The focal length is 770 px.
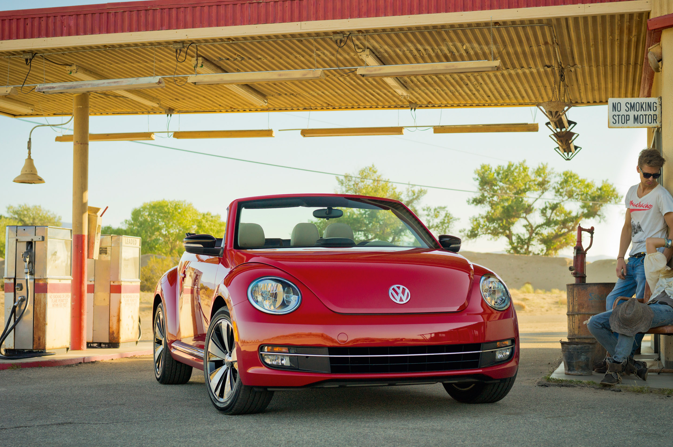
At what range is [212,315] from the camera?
5.67m

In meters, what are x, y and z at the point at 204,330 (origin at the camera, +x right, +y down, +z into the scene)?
(-1.05, 0.86, 6.18)

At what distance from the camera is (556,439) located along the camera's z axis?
4.31m

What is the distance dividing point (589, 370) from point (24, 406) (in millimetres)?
4960

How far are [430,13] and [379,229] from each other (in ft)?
13.4

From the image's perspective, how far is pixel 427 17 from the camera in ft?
30.9

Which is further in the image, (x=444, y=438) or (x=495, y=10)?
(x=495, y=10)

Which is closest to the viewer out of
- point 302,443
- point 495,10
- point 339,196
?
point 302,443

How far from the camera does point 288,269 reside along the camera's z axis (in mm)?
5064

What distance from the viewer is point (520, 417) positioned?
5.03 metres

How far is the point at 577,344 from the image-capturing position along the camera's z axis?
23.7 feet

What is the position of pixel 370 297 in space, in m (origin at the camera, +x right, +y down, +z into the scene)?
(0.21, 0.47, 4.90)

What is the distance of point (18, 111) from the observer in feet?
49.2

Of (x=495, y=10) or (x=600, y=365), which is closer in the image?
(x=600, y=365)

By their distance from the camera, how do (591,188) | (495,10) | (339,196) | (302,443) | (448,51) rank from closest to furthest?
(302,443)
(339,196)
(495,10)
(448,51)
(591,188)

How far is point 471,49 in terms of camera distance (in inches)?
432

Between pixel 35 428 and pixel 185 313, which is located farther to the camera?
pixel 185 313

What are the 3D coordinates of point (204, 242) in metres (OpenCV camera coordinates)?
(-1.06, 0.15, 6.19)

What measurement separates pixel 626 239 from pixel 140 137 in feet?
32.4

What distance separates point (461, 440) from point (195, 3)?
7.59m

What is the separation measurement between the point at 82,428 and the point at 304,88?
368 inches

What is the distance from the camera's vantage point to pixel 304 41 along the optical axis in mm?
10671

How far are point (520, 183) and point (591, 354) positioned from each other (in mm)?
59379
